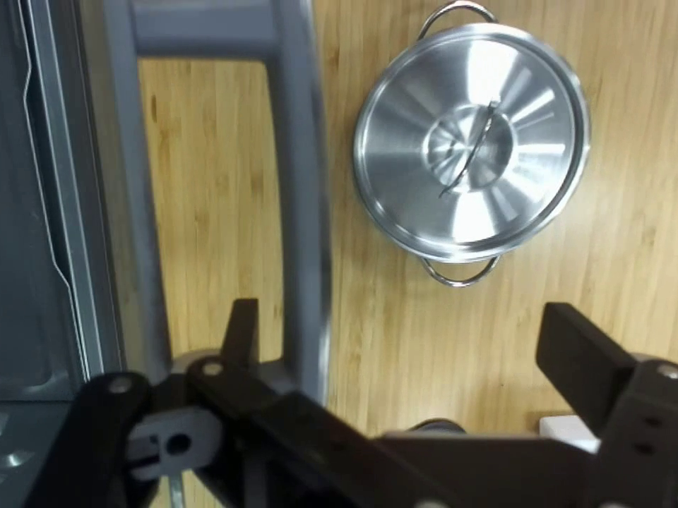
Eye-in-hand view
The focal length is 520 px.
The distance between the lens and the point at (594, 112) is 12.8 inches.
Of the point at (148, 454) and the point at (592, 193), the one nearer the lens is the point at (148, 454).
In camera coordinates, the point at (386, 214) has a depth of 11.3 inches.
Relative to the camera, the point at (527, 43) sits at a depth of 10.4 inches.
